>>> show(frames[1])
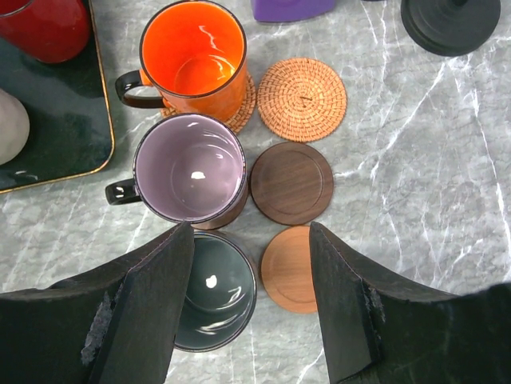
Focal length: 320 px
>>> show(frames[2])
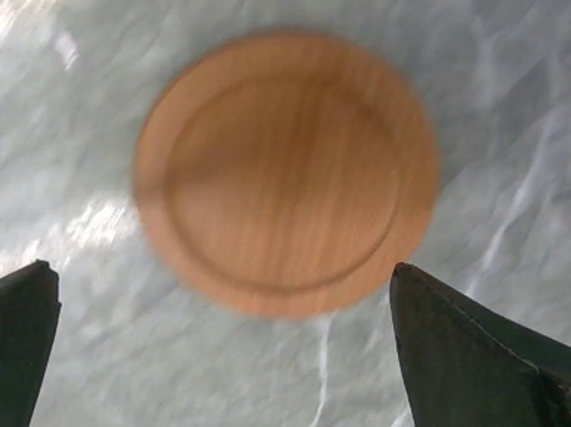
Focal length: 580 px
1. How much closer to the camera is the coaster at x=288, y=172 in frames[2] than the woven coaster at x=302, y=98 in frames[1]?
17.7 cm
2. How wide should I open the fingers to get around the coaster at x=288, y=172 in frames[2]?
9.0 cm
